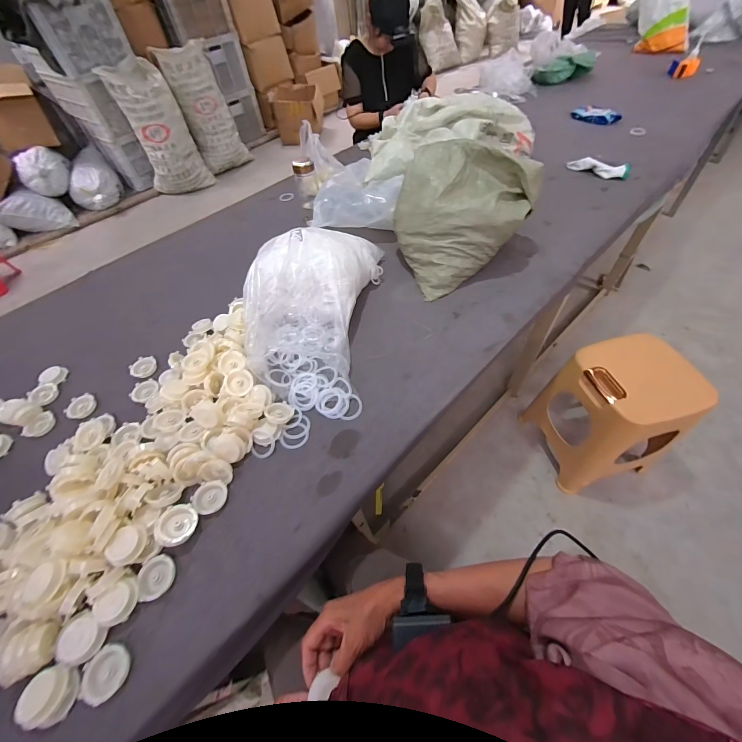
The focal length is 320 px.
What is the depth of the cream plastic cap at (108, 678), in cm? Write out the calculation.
Edge pixels: (79, 699), (128, 650)
True size ≈ 9.4 cm
Size in the image = √((128 - 79)² + (699 - 650)²) = 69 px
Depth = focal length × true size / size in the image = 320 × 9.4 / 69 = 43.6 cm
